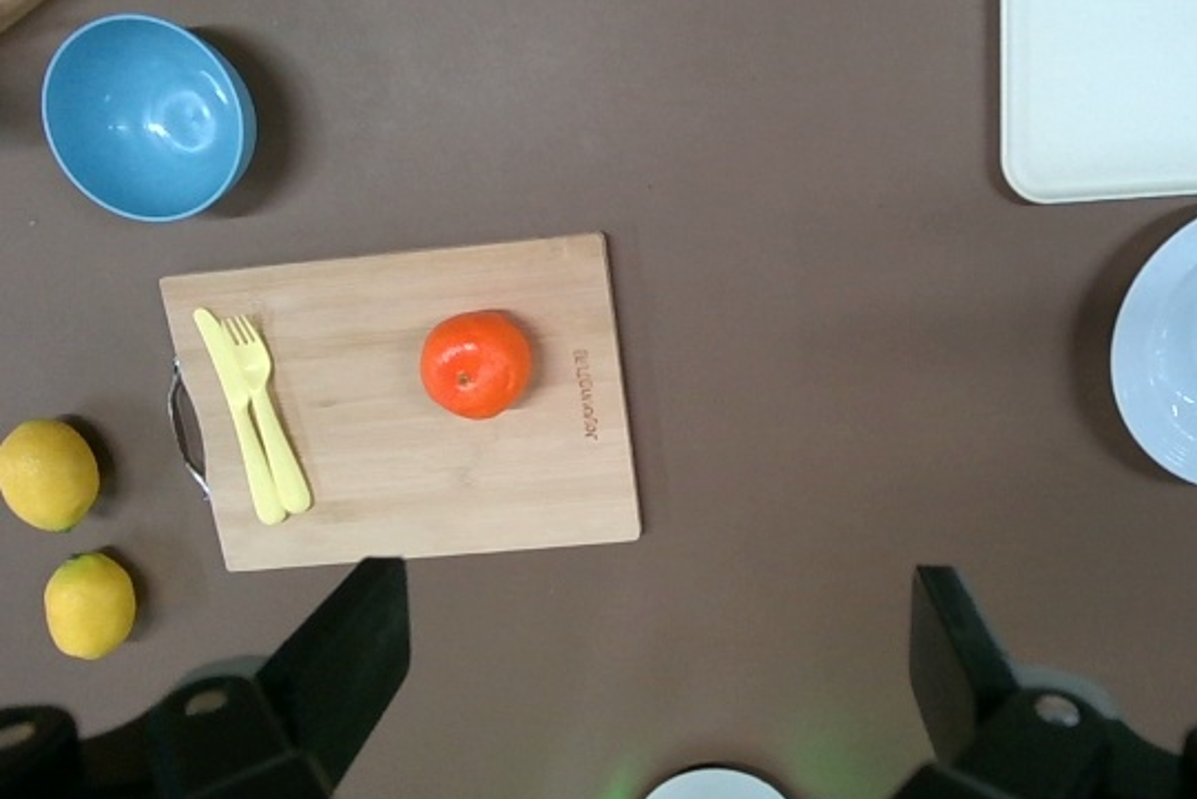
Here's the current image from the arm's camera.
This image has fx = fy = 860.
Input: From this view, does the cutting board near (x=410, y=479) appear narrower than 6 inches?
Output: No.
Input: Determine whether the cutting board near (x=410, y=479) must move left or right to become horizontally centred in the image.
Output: right
